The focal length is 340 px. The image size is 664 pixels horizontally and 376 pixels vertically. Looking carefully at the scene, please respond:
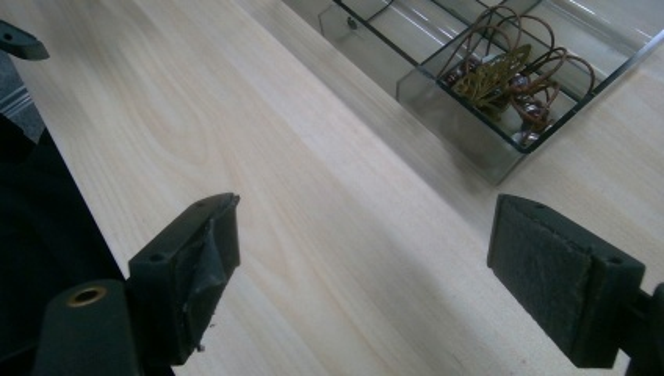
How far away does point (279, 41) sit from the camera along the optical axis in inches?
8.08

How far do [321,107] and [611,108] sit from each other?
0.465 ft

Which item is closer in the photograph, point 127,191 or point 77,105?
point 127,191

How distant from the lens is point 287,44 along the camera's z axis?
20.4cm

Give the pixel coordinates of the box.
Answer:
(470, 110)

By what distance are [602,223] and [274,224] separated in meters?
0.144

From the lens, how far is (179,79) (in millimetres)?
205

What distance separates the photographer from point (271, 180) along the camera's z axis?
0.172m

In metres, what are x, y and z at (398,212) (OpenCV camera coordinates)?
(0.031, 0.011, 0.158)

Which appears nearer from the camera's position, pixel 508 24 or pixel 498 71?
pixel 498 71

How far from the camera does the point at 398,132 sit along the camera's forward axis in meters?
0.173

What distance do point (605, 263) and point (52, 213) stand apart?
30.1 centimetres

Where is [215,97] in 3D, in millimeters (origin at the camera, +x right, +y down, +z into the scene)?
(-67, -52, 196)

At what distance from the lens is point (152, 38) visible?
221 mm

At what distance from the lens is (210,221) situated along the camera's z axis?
0.081 m

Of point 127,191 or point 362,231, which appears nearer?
point 362,231

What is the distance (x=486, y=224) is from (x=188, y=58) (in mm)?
193

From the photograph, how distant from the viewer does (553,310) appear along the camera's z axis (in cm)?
7.3
